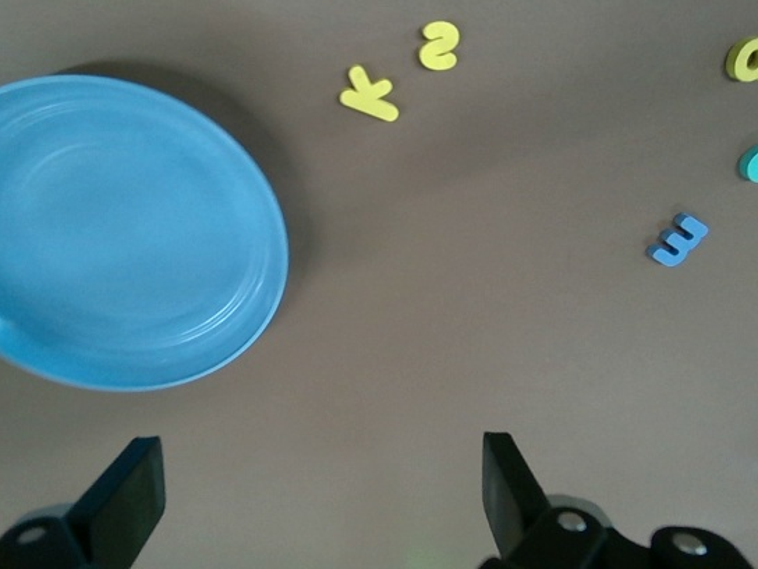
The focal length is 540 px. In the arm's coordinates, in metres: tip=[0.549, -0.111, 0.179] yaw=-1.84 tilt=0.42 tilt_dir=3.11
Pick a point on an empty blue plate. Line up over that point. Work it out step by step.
Empty blue plate: pixel (98, 228)
Spot straight below the gripper: (308, 197)
Offset right in the picture ≈ -0.122 m
Offset up in the picture ≈ -0.008 m
Picture right, in the arm's axes = (cos(yaw), sin(yaw)) = (cos(-1.84), sin(-1.84)) = (-0.266, -0.964)
Picture up, in the arm's axes = (-sin(yaw), cos(yaw)) = (0.964, -0.266)
Move = offset right × picture right + offset up × picture up = -0.122 × (-0.266, -0.964) + (-0.008) × (0.964, -0.266) = (0.025, 0.120) m
Goal = tip + move = (0.549, -0.111) + (0.025, 0.120) = (0.574, 0.009) m
Distance to move = √(0.025² + 0.120²) = 0.123 m
Lined up before moving (within 0.02 m)? 0.123 ≥ 0.02, so no
